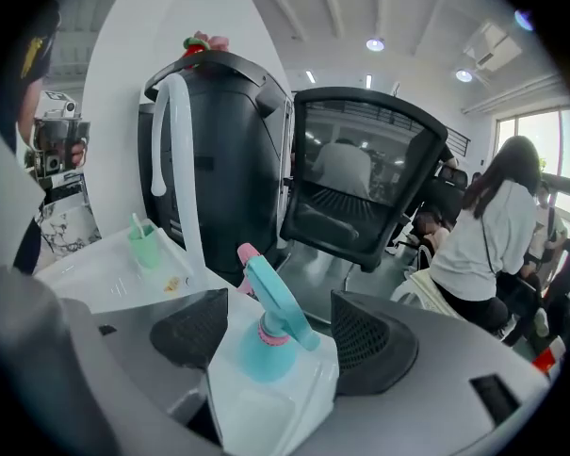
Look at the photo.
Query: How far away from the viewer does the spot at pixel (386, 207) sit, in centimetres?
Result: 47.4
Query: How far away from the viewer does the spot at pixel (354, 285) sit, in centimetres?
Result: 104.2
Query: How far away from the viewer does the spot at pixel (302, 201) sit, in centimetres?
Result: 62.4
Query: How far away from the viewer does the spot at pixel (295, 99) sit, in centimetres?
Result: 35.8
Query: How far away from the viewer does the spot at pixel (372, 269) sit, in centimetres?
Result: 55.8
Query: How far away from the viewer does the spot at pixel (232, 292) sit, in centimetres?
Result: 26.9
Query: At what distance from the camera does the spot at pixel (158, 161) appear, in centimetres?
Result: 18.7
